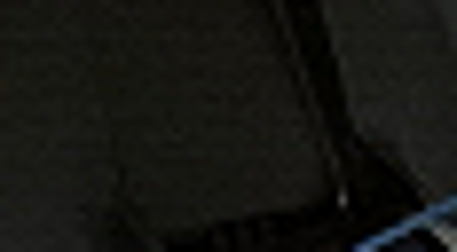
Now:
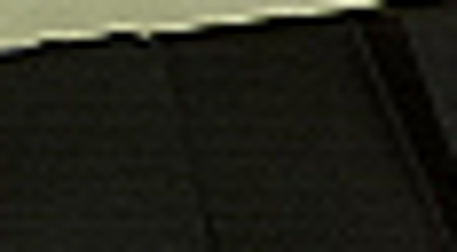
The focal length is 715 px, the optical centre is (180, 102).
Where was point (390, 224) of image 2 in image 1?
[275, 120]
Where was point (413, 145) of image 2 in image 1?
[301, 50]
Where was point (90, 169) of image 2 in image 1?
out of view
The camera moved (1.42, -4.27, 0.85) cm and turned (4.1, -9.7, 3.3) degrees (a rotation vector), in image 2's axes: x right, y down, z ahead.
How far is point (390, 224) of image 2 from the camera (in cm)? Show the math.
In image 1: (275, 120)
Lens distortion: small
Corrected for the turn = (275, 120) rotated by (-4.1, 9.7, -3.3) degrees = (405, 164)
Parallax in y = 164 − 224 = -60 px
Pixels from centre = 164 − 102 = 62 px
Depth = (focal length × move down − pixels from centre × move ahead) ÷ parallax = (715 × (-4.27) − 62 × 0.85) ÷ (-60) = (-3053.05 − 52.7) ÷ (-60) = -3105.75 ÷ (-60) = 51.8 cm
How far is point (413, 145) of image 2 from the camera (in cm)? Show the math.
In image 1: (301, 50)
Lens distortion: small
Corrected for the turn = (301, 50) rotated by (-4.1, 9.7, -3.3) degrees = (428, 89)
Parallax in y = 89 − 145 = -56 px
Pixels from centre = 89 − 102 = -13 px
Depth = (focal length × move down − pixels from centre × move ahead) ÷ parallax = (715 × (-4.27) − (-13) × 0.85) ÷ (-56) = (-3053.05 − (-11.05)) ÷ (-56) = -3042 ÷ (-56) = 54.3 cm
